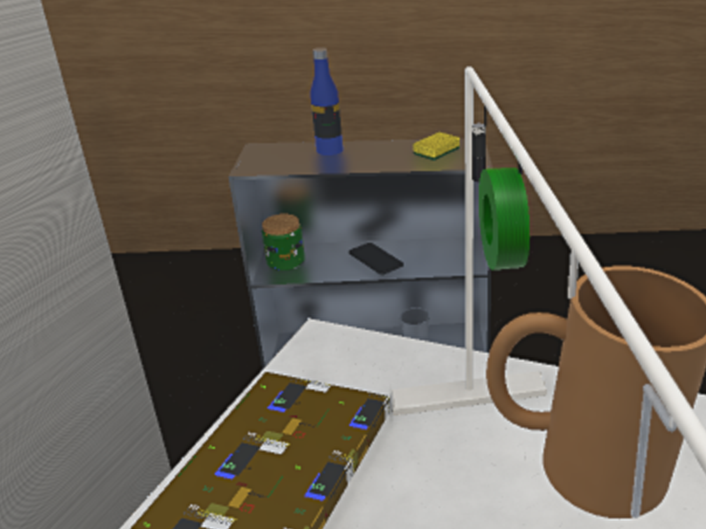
Find the depth of the mug at (610, 388). No need to be exact.
roughly 308mm
Let me know the depth of the book at (266, 479). No need to be exact.
roughly 651mm
Find the distance between the spot at (315, 480) and the mug at (610, 388). No need to be exact.
roughly 386mm
When you look at this picture and think about how far things are from the camera, which would you say is nearer, the hex key at (643, 440) or the spot at (470, 461)?
the hex key at (643, 440)
Which is closer to where the photo was taken from, the spot at (336, 454) or the spot at (252, 357)?
the spot at (336, 454)
Give an estimate of the distance between the book at (266, 479) and the hex key at (643, 440). No need to be exact.
roughly 455mm
How far apart, point to point, are the spot at (470, 461) and the spot at (276, 470)? No need to be exact.
roughly 173mm
The spot at (275, 435) is how far from the camera? No need to be exact.
roughly 695mm
